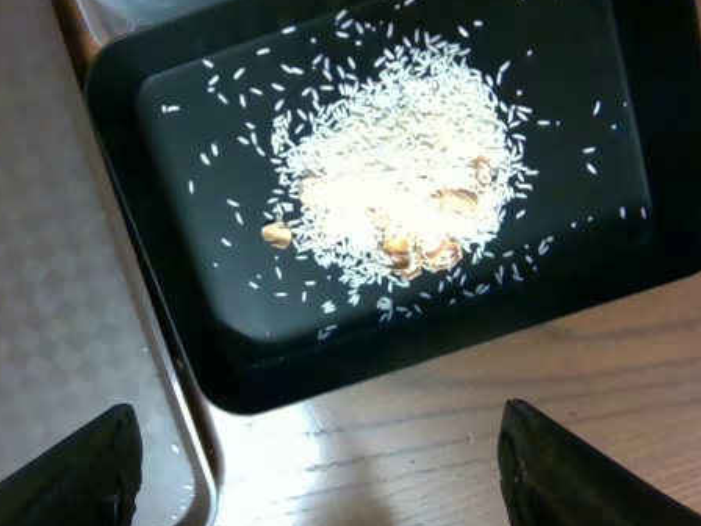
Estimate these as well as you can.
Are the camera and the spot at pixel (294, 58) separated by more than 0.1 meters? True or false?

true

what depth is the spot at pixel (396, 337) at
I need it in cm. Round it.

about 29 centimeters

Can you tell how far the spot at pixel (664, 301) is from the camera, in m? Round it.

about 0.31 meters

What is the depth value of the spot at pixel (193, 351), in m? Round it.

about 0.25 meters

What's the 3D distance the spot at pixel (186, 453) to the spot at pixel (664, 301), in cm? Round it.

about 29 centimeters

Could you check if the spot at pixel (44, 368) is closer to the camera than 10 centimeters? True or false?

false

